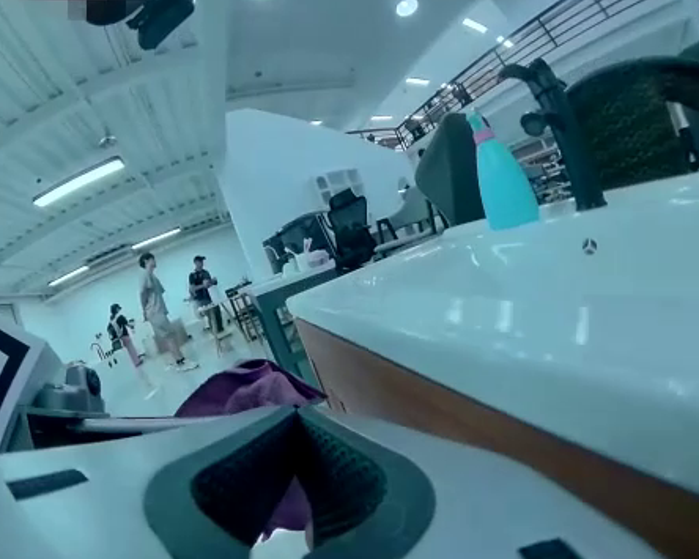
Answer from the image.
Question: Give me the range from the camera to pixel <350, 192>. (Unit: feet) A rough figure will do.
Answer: ~9 feet.

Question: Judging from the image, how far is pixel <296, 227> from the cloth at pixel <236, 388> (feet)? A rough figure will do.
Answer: ~9 feet.

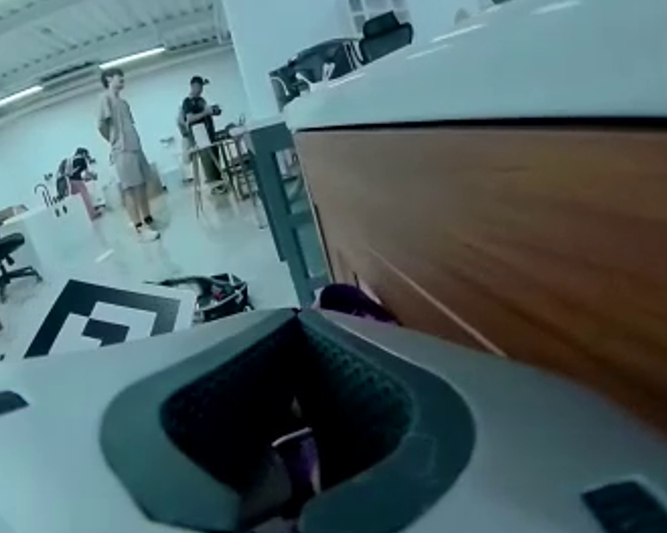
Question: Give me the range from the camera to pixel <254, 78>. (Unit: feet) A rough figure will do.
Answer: ~8 feet.

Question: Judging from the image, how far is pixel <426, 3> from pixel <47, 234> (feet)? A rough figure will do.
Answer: ~19 feet.

